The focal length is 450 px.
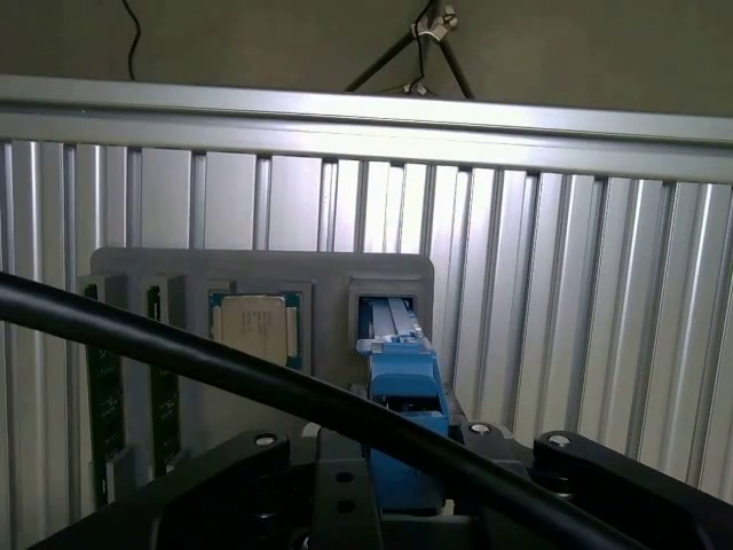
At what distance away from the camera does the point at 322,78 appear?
1048mm

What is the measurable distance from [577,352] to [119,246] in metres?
0.285

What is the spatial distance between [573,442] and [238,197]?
22.3 centimetres

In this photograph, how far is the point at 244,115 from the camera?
0.262m

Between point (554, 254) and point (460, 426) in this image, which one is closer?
point (460, 426)

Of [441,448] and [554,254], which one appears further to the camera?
[554,254]

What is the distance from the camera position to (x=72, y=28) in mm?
1054

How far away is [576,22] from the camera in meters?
1.068

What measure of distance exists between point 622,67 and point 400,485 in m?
1.270

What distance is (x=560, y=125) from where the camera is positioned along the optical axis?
25.9cm

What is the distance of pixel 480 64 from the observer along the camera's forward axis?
107.6 centimetres

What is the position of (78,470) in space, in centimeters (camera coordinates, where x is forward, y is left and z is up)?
(28.7, 18.5, -12.3)

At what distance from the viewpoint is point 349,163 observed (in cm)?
26.5

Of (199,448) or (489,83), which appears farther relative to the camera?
(489,83)

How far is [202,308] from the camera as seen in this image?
0.262 m

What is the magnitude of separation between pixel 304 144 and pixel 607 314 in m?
0.208

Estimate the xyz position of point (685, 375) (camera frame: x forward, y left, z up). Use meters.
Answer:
(0.274, -0.196, -0.058)

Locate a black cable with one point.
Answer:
(173, 345)
